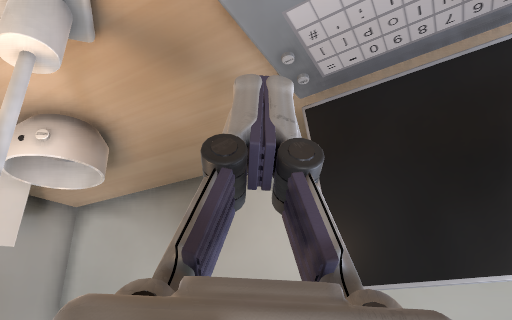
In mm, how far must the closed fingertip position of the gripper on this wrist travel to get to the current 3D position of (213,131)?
315

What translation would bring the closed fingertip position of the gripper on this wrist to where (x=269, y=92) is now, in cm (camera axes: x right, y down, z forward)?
(0.3, -0.9, -0.9)

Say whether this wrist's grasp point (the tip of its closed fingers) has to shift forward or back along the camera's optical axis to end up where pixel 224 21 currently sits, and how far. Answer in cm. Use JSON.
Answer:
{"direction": "forward", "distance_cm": 14.1}

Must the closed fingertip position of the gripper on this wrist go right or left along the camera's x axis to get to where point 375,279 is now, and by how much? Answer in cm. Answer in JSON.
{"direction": "right", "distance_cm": 10.9}

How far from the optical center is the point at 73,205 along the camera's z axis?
703 mm

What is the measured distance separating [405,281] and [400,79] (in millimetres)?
190

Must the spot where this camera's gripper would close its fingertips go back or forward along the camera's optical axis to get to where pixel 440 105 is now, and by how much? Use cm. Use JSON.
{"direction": "forward", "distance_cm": 16.2}

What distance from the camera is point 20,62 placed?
21.5 centimetres

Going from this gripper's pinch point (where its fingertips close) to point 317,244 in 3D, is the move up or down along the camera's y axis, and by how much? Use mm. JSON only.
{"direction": "down", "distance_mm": 39}

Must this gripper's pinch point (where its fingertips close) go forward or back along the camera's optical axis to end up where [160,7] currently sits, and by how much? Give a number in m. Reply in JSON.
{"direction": "forward", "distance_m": 0.125}

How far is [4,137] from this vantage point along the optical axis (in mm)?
194

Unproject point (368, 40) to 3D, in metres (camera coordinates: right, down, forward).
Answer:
(0.100, -0.106, 0.287)

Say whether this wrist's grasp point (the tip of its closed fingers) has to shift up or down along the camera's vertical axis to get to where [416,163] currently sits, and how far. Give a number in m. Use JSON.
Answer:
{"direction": "down", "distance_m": 0.021}

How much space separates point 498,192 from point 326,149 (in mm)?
152

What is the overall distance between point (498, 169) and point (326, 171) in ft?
0.480

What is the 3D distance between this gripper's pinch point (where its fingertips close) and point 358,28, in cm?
18.8

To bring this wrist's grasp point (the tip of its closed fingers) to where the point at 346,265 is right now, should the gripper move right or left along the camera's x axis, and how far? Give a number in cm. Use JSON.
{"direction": "right", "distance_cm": 2.1}

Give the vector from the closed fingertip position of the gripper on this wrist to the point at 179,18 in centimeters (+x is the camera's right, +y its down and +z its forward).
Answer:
(-6.7, -10.1, 13.6)

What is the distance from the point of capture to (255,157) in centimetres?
11.0

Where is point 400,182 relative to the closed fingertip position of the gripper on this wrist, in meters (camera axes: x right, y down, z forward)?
(0.133, 0.039, 0.169)
